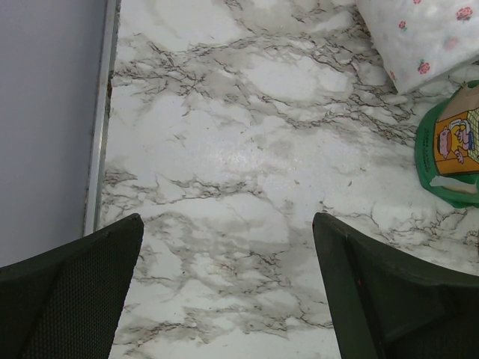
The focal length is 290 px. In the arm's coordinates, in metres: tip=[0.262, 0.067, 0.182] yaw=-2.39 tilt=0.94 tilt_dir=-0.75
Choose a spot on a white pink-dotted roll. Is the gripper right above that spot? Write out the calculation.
White pink-dotted roll: pixel (419, 38)
Going straight down, the gripper lands at: (249, 209)
Error right in the image ≈ 0.141 m
Error up in the image ≈ 0.138 m
Image right, in the arm's axes = (cos(yaw), sin(yaw)) = (cos(-2.39), sin(-2.39)) = (-0.731, -0.683)
Image up, in the arm's axes = (-sin(yaw), cos(yaw)) = (0.683, -0.731)
Move = error right · image right + error up · image up = 0.141 · (-0.731, -0.683) + 0.138 · (0.683, -0.731) = (-0.009, -0.197) m
New position = tip + move = (0.262, 0.067) + (-0.009, -0.197) = (0.253, -0.130) m
Distance to move = √((-0.009)² + (-0.197)²) = 0.197 m
Lined up (within 0.02 m)? 0.197 ≥ 0.02, so no
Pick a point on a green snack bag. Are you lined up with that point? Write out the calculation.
Green snack bag: pixel (430, 160)
Going straight down, the gripper lands at: (249, 209)
Error right in the image ≈ 0.172 m
Error up in the image ≈ 0.048 m
Image right, in the arm's axes = (cos(yaw), sin(yaw)) = (cos(-2.39), sin(-2.39)) = (-0.731, -0.683)
Image up, in the arm's axes = (-sin(yaw), cos(yaw)) = (0.683, -0.731)
Move = error right · image right + error up · image up = 0.172 · (-0.731, -0.683) + 0.048 · (0.683, -0.731) = (-0.093, -0.153) m
New position = tip + move = (0.262, 0.067) + (-0.093, -0.153) = (0.169, -0.086) m
Distance to move = √((-0.093)² + (-0.153)²) = 0.179 m
Lined up (within 0.02 m)? 0.179 ≥ 0.02, so no
